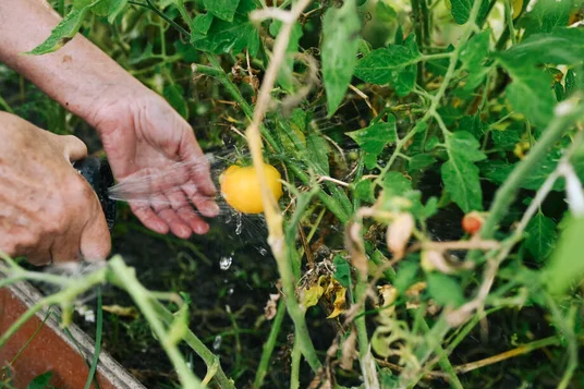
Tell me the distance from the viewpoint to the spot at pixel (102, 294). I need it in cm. About 159.6 cm from the camera.
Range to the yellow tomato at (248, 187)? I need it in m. 1.074 m.
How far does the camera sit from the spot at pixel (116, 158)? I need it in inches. It's roughly 54.3 in from the lens.
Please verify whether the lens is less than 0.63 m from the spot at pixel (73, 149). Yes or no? No
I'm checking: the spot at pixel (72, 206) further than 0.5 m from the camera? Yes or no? Yes
